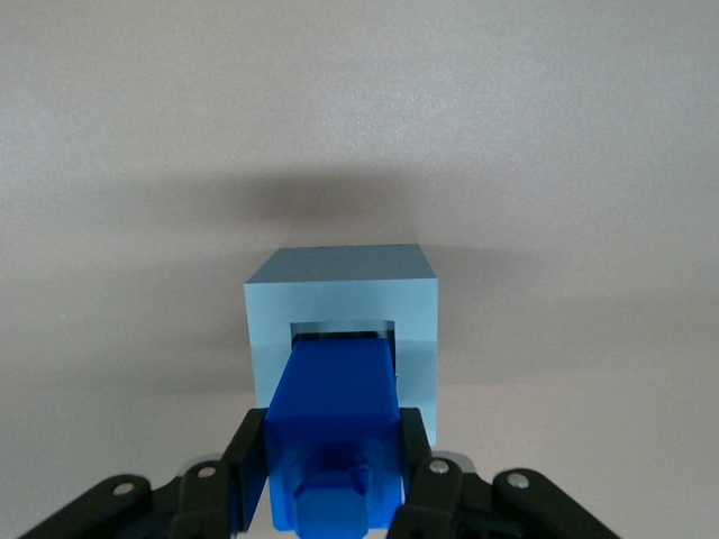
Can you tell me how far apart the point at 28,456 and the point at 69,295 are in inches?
5.36

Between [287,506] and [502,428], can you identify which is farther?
[502,428]

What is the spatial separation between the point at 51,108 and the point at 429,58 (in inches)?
8.87

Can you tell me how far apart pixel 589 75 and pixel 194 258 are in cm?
26.3

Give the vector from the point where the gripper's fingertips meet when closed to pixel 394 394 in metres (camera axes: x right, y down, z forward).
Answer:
(0.021, -0.007, 0.006)

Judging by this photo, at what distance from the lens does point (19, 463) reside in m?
0.320

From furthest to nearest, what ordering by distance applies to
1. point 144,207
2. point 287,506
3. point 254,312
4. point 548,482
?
point 144,207, point 254,312, point 287,506, point 548,482

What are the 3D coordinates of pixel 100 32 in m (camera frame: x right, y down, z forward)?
(-0.150, -0.136, 0.244)

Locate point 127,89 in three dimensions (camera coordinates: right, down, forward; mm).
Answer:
(-139, -106, 252)

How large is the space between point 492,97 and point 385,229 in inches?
3.92

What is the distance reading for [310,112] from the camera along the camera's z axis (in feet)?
0.835

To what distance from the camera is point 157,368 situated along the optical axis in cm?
29.9

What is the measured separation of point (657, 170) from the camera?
0.261 m

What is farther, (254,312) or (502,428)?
(502,428)

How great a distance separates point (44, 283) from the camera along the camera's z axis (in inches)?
11.17

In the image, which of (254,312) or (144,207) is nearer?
(254,312)

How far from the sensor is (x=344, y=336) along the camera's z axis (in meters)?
0.207

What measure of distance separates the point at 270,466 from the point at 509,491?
0.081 m

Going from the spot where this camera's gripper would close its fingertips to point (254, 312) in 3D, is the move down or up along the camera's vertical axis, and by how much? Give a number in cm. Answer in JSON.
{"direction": "up", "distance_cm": 3.3}

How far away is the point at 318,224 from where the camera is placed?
272 millimetres

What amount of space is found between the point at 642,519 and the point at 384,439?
1.010ft

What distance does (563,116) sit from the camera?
0.254 m

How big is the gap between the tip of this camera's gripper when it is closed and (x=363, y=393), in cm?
1.3

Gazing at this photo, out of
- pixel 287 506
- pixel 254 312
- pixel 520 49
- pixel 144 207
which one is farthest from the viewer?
pixel 144 207

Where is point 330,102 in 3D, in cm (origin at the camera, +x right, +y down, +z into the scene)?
(-2.0, -9.8, 25.3)

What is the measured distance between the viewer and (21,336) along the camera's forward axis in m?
0.293

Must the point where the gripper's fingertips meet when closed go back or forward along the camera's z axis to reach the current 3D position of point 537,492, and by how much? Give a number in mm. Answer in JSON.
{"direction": "back", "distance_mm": 61}
